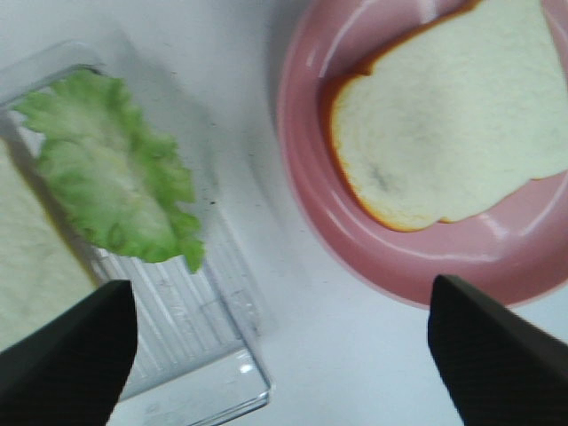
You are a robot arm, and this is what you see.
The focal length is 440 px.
(1) camera view, up or down, to get the fingers pointed at the bread slice @ [453, 133]
Reply in plain English.
Solution: In the camera picture, the vertical way to aim at the bread slice @ [453, 133] is up.
(2) i need the depth for the lettuce @ [111, 182]
Answer in meters. Reply in plain English.
Solution: From the lens, the lettuce @ [111, 182] is about 0.237 m away.
(3) Tell me whether the lettuce @ [111, 182] is left or right of the end effector. Reply in plain English.
Solution: To grasp the lettuce @ [111, 182], the jaws have to slide left.
(4) How far ahead, along the approach direction, is the bread slice @ [453, 133] from the gripper fingers? Answer in meters. Reply in plain English.
Solution: To be level with the bread slice @ [453, 133], the gripper must still advance 0.128 m.
(5) Should the hand be moved left or right to match up with the bread slice @ [453, 133]? Reply in plain English.
Solution: Horizontally, the bread slice @ [453, 133] is offset from the gripper to the right.
